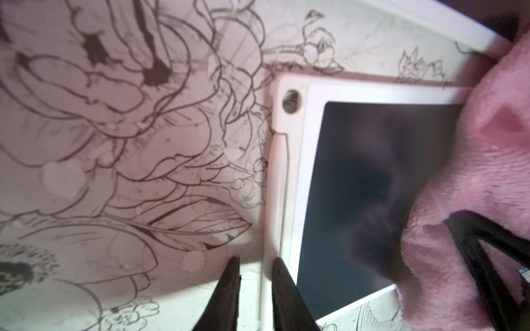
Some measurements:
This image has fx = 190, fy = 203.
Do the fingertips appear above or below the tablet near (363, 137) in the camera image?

Below.

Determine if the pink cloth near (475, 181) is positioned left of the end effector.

No.

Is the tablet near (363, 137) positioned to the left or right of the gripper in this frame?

right

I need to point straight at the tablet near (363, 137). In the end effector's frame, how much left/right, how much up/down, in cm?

right: 5 and up: 6

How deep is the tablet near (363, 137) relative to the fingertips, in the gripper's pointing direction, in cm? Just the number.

2

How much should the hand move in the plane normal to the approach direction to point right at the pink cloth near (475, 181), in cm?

right: 11 and up: 4

